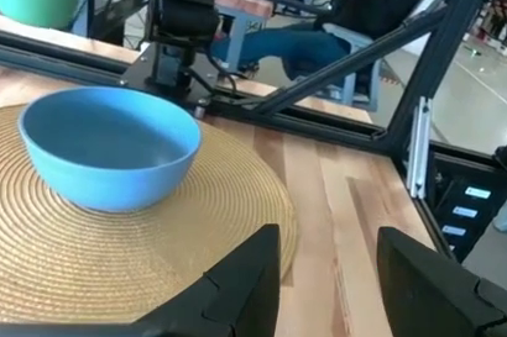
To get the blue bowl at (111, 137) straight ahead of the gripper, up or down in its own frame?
To aim directly at the blue bowl at (111, 137), the end effector must shift, in its own frame, down.
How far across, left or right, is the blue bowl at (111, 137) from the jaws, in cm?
The TCP must translate sideways to align with the blue bowl at (111, 137), by 20.6 centimeters to the left.
